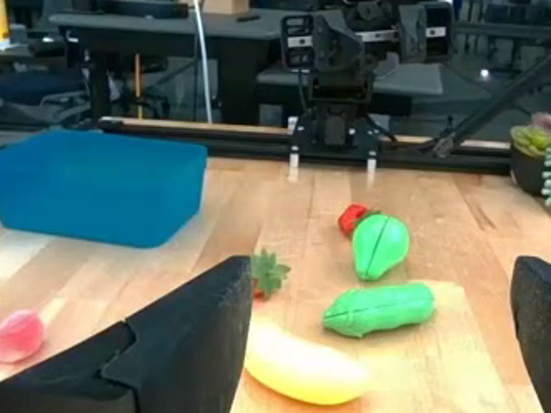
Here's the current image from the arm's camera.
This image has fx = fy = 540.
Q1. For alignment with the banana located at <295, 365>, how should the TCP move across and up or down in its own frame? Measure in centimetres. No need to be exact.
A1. Aligning the claw with the banana located at <295, 365> in the gripper's frame takes 4 cm to the left and 15 cm down.

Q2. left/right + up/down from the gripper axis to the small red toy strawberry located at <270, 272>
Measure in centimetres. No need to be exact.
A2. The alignment correction needed for the small red toy strawberry located at <270, 272> in the gripper frame is 6 cm to the left and 15 cm down.

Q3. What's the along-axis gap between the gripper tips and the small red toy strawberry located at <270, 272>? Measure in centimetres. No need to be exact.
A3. The fingertips would come level with the small red toy strawberry located at <270, 272> after a forward move of 28 cm.

